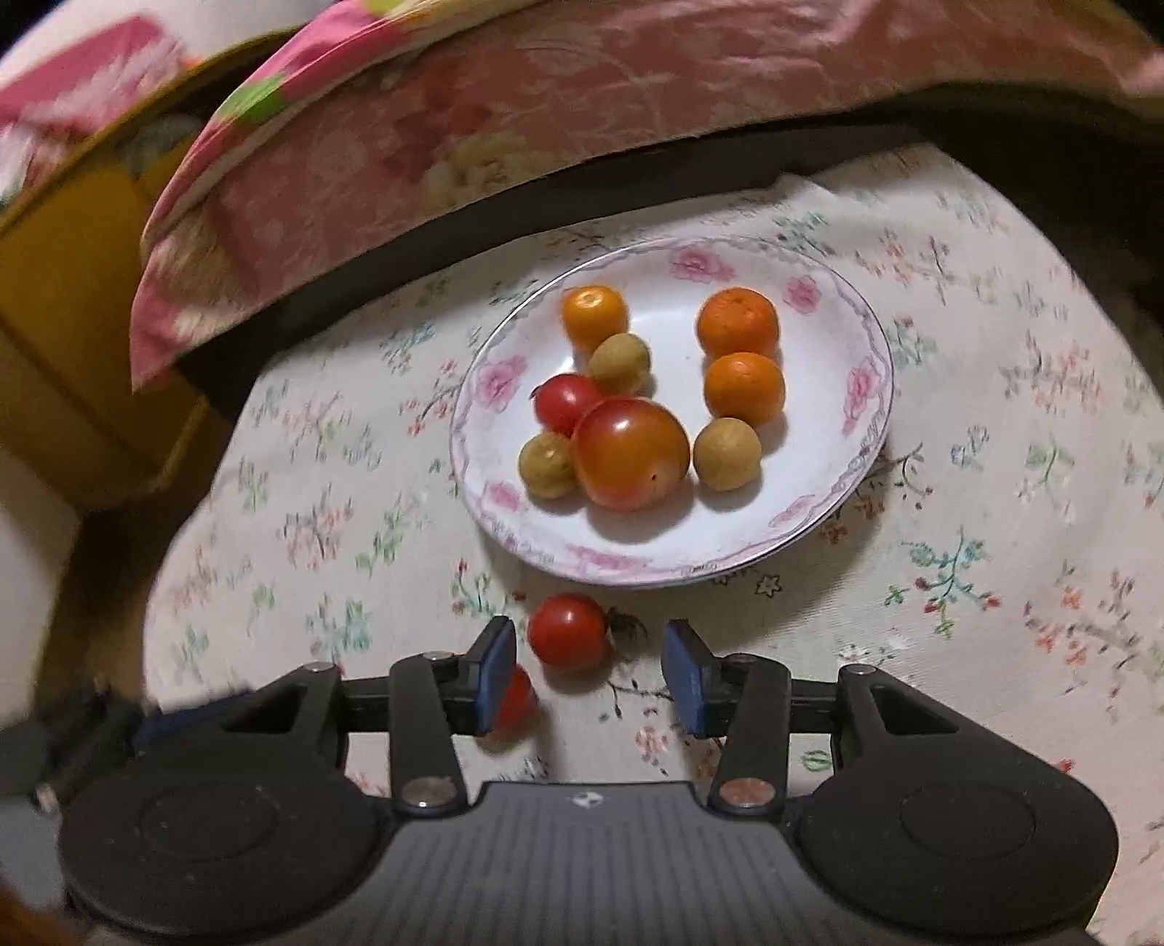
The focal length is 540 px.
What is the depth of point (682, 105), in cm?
25.1
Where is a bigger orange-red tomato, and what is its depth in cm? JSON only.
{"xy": [632, 448], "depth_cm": 18.2}
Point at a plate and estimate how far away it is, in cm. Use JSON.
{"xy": [826, 442], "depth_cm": 18.7}
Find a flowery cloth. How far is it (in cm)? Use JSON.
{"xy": [991, 563], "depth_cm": 15.1}
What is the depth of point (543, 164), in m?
0.285
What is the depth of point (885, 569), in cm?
16.9
